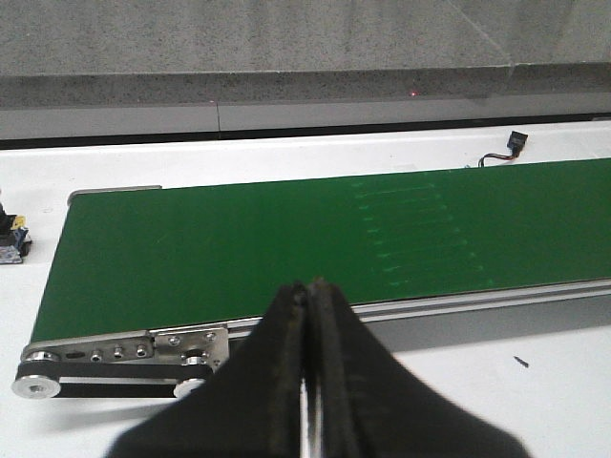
Question: depth from camera for the spot at pixel <385, 414>
[meters] Roughly is fine. Answer in a sentence.
Answer: The distance between the lens and the spot at pixel <385, 414> is 0.06 meters.

Question: Which has more distance from the camera: the spot at pixel <450, 328> or the spot at pixel <110, 74>? Answer in a sentence.
Answer: For the spot at pixel <110, 74> versus the spot at pixel <450, 328>, the deeper object is the spot at pixel <110, 74>.

Question: How much farther away does the spot at pixel <577, 400> sit than the spot at pixel <94, 333> (meters)? Roughly is fine. Answer in a sentence.
Answer: With the spot at pixel <94, 333> set to zero depth, the spot at pixel <577, 400> sits at 0.06 meters.

Question: Tell me how far into the scene the spot at pixel <352, 267> sits, measured from the camera. [meters] Roughly is fine. Answer in a sentence.
Answer: Looking through the camera, the spot at pixel <352, 267> is about 0.37 meters away.

